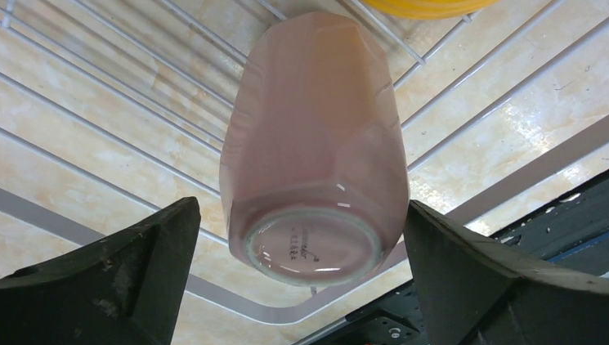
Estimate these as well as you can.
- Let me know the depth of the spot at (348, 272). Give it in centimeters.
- 12.8 centimeters.
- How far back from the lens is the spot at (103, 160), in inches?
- 11.0 inches.
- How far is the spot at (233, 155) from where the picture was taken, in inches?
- 5.1 inches.
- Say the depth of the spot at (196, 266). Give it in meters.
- 0.373 meters.
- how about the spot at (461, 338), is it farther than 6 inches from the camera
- No.
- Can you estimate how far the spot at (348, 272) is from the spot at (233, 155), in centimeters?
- 5.9 centimeters.
